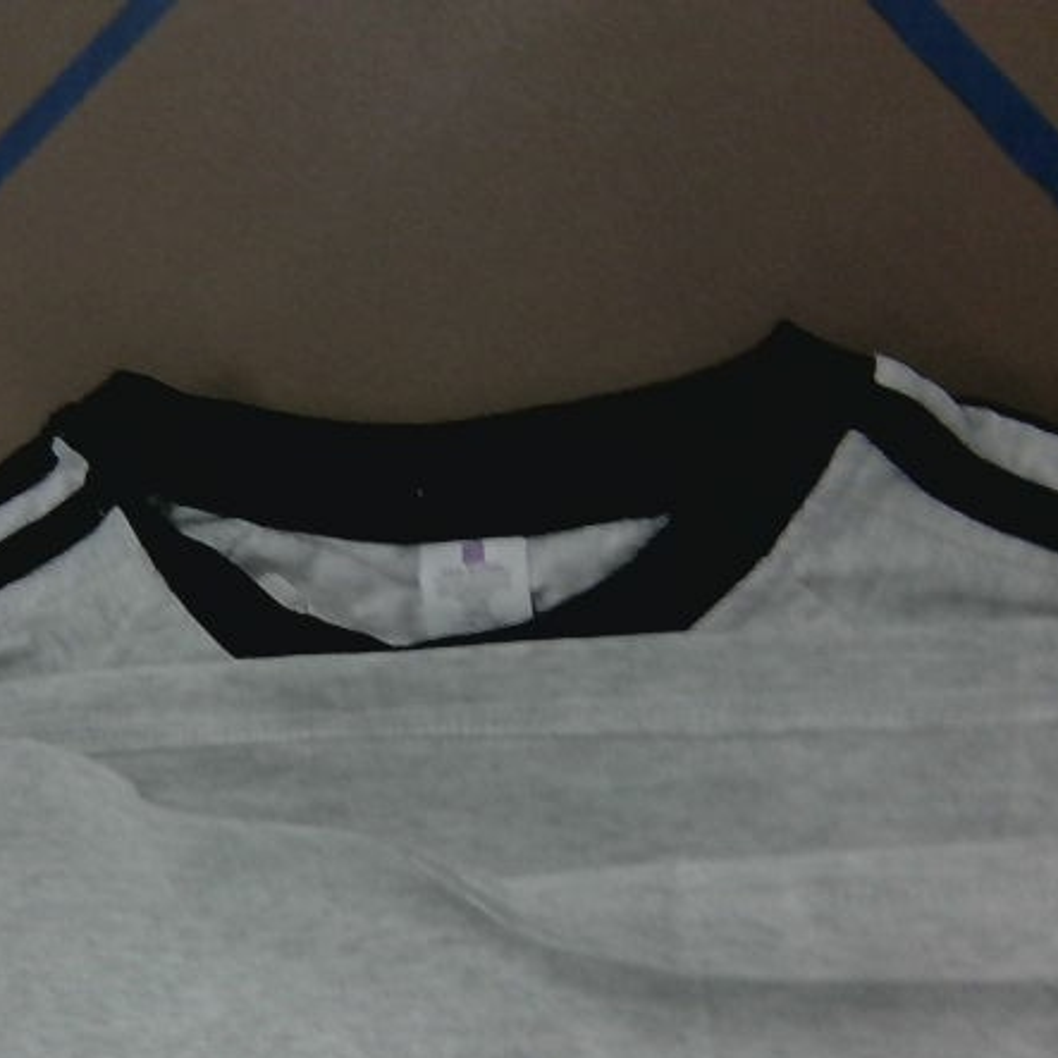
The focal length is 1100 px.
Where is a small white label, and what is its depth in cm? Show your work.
Location: (474, 583)
Edge pixels: (421, 590), (528, 581)
Size in pixels = sqrt((528 - 421)^2 + (590 - 581)^2) = 107 px
Real size: about 2.6 cm
Depth = focal length * real size / size in pixels = 1100 * 2.6 / 107 = 26.7 cm
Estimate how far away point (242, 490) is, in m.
0.28
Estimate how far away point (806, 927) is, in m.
0.24
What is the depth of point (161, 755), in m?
0.29
